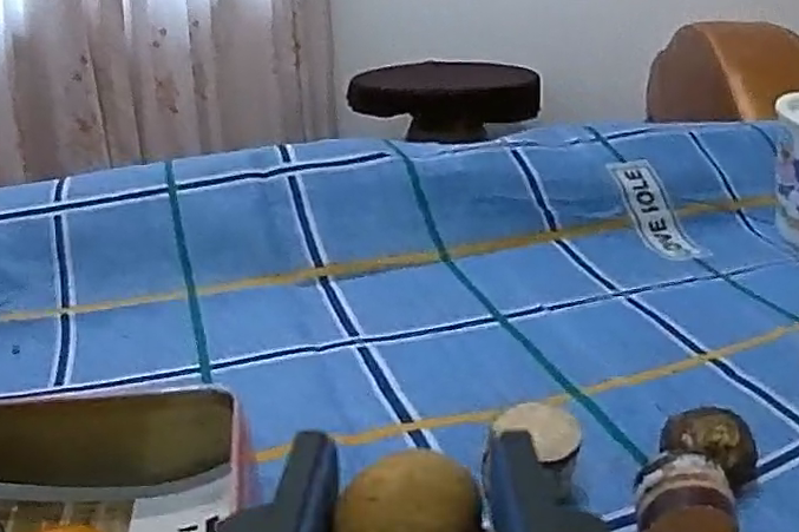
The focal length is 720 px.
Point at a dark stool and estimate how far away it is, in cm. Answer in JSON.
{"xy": [449, 100], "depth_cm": 208.7}
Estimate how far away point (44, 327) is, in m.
0.374
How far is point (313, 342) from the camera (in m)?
0.362
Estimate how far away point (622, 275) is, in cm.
42.5
